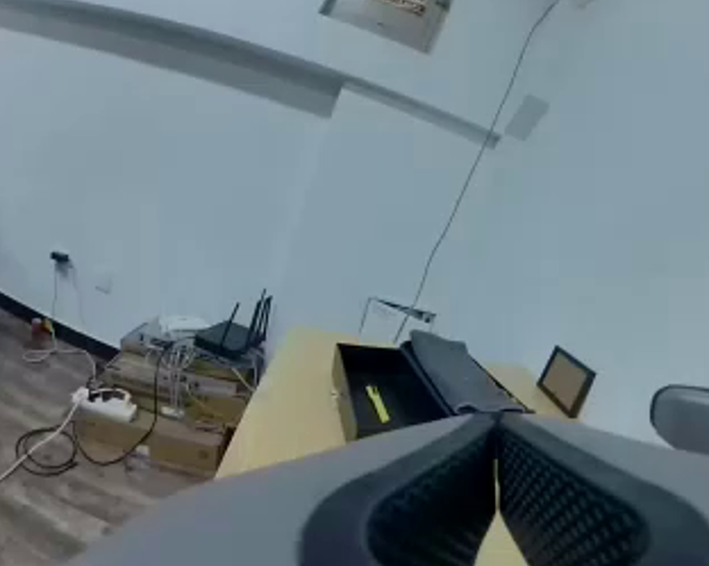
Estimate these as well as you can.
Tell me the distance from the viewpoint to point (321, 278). 1.40 meters.
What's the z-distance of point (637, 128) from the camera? 0.56 meters.
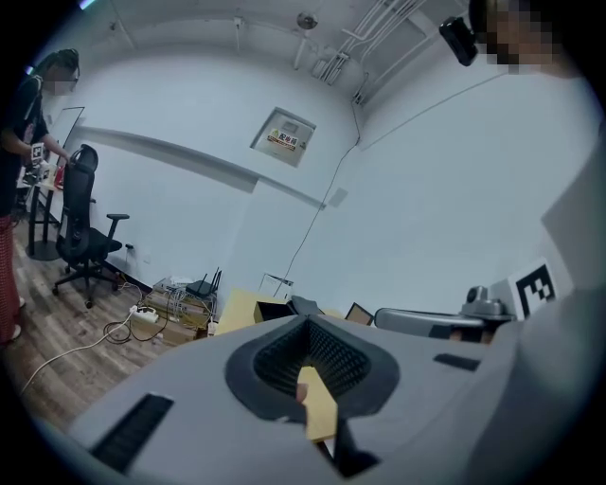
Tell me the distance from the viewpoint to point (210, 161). 1.09 meters.
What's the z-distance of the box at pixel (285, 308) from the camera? 0.51 meters.
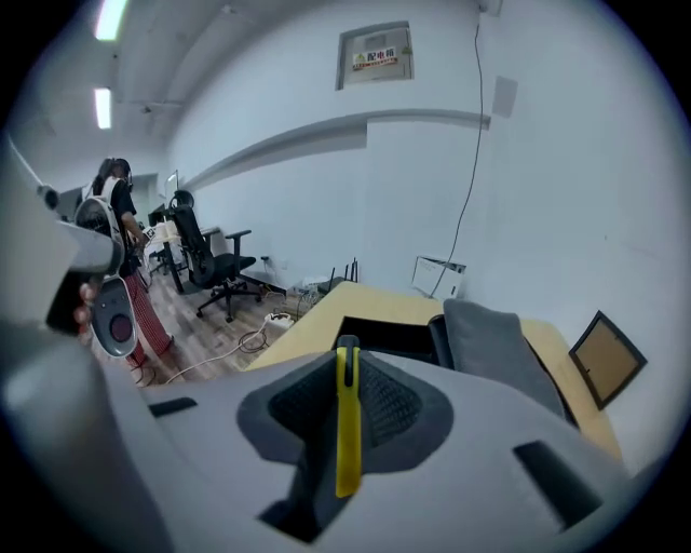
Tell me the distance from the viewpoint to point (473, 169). 0.61 meters.
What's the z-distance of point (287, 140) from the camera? 1.04 meters.
